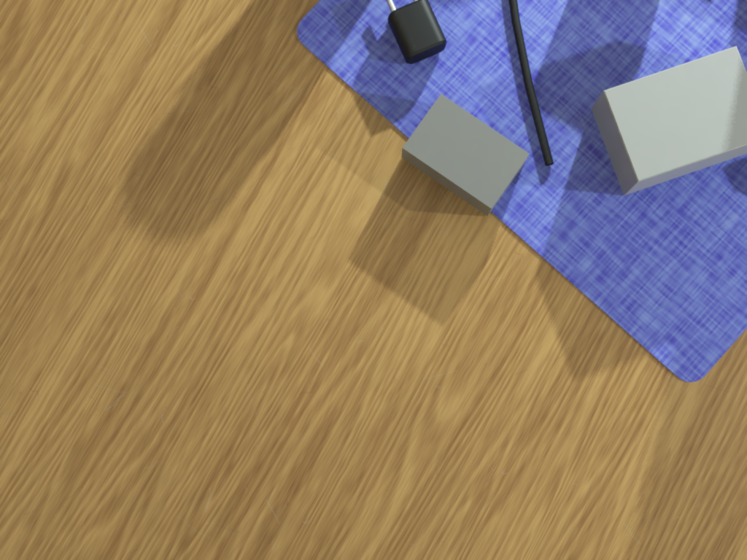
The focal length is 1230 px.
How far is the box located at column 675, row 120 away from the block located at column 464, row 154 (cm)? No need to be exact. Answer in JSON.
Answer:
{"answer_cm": 15}
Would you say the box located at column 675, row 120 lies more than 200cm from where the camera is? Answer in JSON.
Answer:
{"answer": false}
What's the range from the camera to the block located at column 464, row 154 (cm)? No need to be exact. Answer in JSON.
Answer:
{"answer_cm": 89}
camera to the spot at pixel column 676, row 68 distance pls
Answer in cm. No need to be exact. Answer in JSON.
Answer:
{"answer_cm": 88}
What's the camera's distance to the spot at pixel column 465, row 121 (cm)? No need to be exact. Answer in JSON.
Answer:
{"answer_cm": 90}
